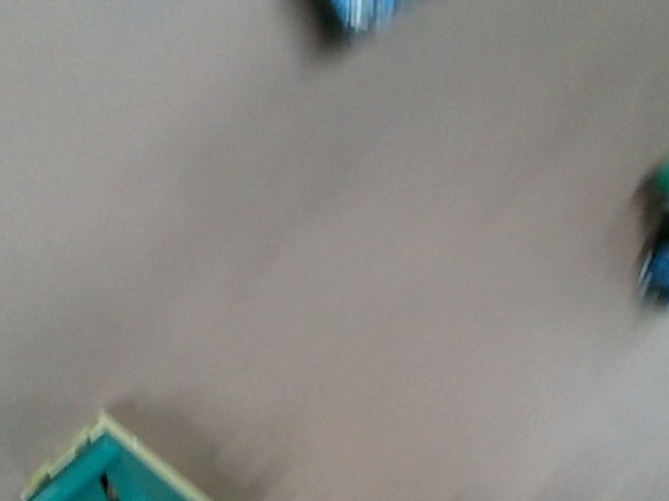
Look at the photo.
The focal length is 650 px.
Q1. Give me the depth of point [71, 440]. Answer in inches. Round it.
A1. About 11 in

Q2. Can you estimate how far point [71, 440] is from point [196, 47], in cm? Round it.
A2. About 17 cm

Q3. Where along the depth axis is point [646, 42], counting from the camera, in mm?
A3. About 329 mm

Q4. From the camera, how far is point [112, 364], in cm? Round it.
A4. About 27 cm

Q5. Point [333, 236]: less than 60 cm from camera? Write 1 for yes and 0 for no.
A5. 1

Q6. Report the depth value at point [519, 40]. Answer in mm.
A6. About 305 mm

